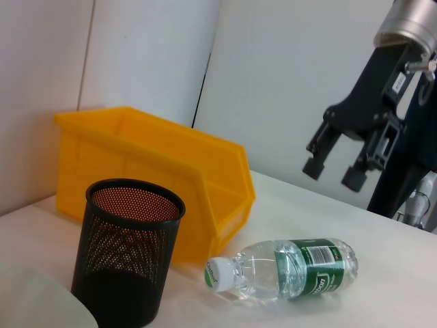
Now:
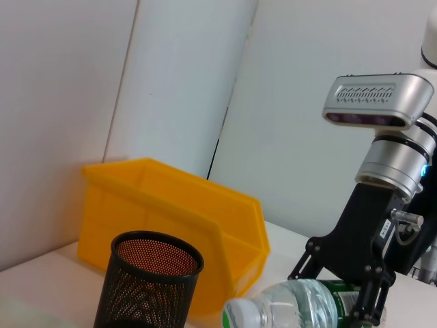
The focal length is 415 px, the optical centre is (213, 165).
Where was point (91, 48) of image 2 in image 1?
out of view
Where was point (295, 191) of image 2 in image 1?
[281, 139]
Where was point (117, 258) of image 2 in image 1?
[93, 207]
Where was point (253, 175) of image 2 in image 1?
[238, 124]
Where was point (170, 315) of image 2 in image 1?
[151, 262]
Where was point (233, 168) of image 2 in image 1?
[217, 117]
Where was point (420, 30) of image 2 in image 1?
out of view
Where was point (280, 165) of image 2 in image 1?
[265, 113]
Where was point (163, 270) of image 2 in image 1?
[144, 218]
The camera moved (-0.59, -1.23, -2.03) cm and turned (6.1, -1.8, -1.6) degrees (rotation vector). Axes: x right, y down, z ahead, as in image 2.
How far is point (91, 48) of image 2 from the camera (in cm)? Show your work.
Match in image 1: out of view, so can't triangulate
Depth: about 46.9 cm
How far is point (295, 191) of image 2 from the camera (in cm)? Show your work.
Match in image 1: (281, 139)
Lens distortion: small
Without the rotation = (281, 139) rotated by (-6.1, 1.8, 1.6) degrees = (295, 185)
Parallax in y = 185 - 191 = -6 px, too small to triangulate
Depth: about 86.9 cm
